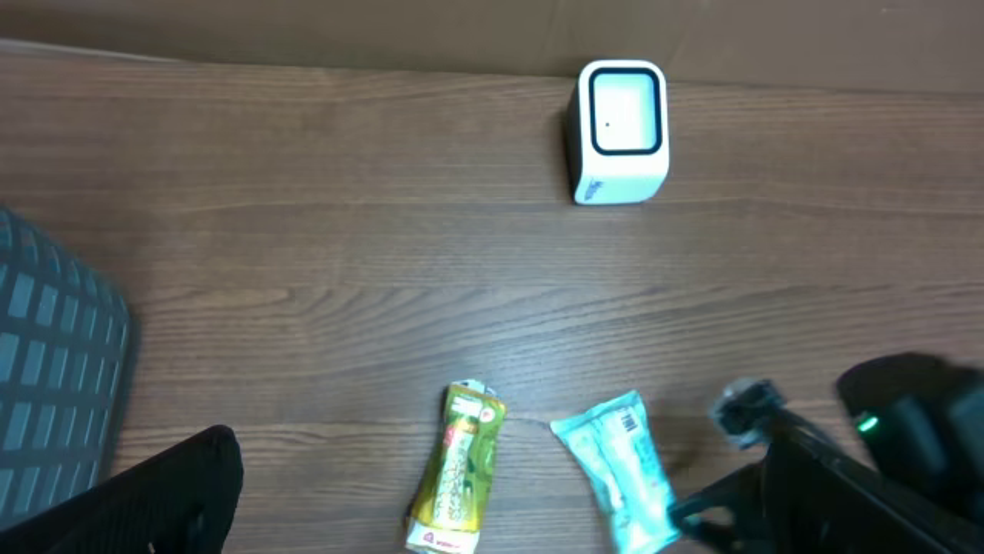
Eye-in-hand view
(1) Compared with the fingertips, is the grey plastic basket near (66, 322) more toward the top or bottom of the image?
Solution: Top.
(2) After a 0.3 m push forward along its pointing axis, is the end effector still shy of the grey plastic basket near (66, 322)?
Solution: No.
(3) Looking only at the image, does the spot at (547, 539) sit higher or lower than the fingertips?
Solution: Lower.
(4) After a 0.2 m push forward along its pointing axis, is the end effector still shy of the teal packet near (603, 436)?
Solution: Yes.
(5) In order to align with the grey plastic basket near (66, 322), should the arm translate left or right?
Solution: left
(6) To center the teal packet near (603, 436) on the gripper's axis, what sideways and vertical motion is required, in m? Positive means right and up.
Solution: [+0.096, -0.247]
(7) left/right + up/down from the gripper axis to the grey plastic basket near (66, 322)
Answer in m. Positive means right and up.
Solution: [-0.284, -0.098]
